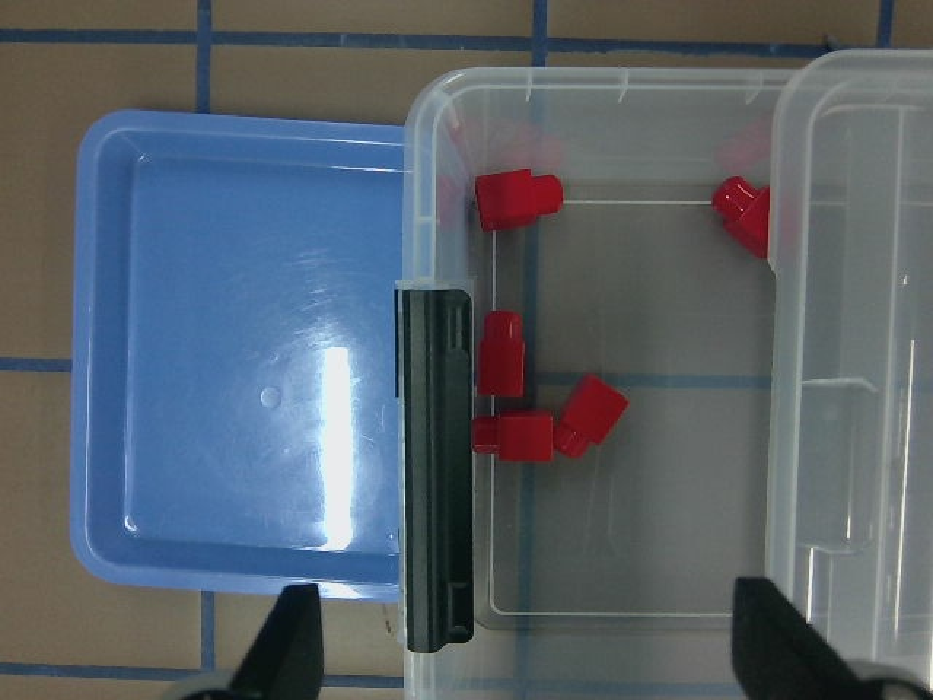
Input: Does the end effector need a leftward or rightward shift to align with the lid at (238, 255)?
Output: left
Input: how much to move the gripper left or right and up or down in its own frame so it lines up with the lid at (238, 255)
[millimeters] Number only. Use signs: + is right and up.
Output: [-180, 89]
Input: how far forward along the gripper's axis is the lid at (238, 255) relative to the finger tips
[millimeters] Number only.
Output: 332
